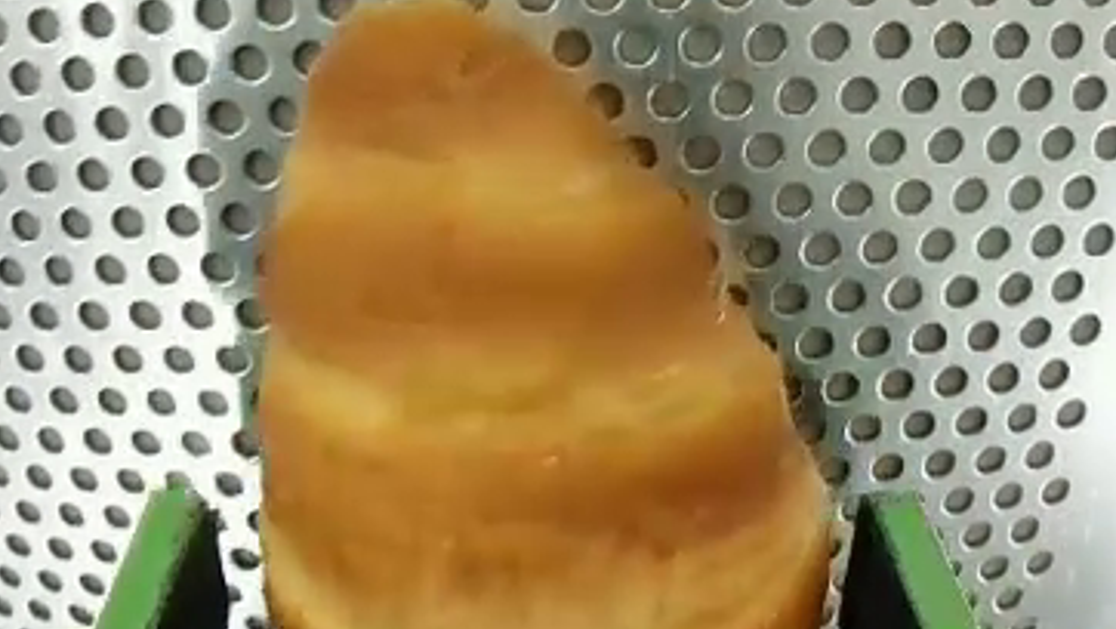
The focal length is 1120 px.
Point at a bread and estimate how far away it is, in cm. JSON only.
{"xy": [531, 464], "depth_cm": 10.8}
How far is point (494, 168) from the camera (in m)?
0.11
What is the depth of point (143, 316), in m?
0.15
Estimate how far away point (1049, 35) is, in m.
0.14
